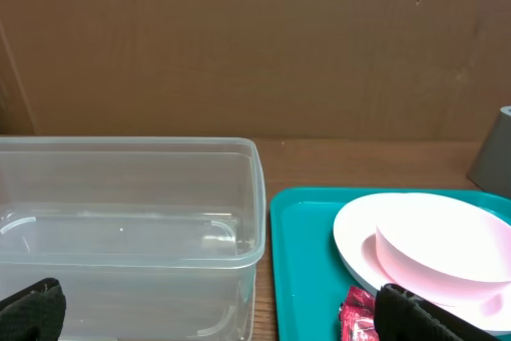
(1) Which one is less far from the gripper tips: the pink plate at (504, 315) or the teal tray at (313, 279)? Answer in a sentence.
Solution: It's the teal tray that's closer.
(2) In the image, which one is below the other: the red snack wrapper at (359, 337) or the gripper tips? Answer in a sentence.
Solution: In the image, the red snack wrapper at (359, 337) is below the gripper tips.
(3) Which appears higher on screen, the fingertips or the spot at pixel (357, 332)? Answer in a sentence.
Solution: The fingertips are higher in the picture.
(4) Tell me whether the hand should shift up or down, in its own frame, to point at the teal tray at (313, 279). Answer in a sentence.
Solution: In the gripper's own frame, the vertical direction toward the teal tray at (313, 279) is down.
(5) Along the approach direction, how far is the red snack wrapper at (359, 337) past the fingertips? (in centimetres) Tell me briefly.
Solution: Still 9.7 centimeters.
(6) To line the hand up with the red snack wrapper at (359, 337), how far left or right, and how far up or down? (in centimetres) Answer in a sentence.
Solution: Move the gripper 10.5 centimeters right and 14.1 centimeters down.
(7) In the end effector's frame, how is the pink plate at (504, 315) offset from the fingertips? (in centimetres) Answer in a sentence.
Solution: Measured from the fingertips in the end effector's frame, the pink plate at (504, 315) lies 22.9 centimeters right, 13.9 centimeters down and 11.7 centimeters forward.
